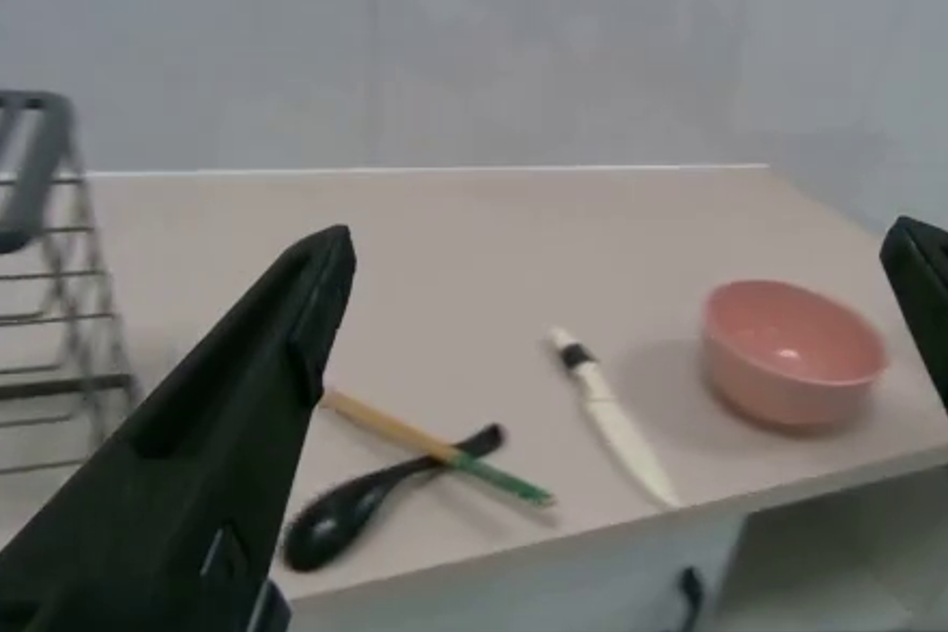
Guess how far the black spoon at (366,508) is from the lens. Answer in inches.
Approximately 15.9 inches.
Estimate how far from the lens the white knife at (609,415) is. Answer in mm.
That's 525 millimeters.
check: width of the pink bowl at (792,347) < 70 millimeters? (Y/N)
N
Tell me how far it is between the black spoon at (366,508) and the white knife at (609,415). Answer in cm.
It's about 19.2 centimeters.
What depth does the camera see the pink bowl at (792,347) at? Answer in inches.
Roughly 24.4 inches from the viewpoint.
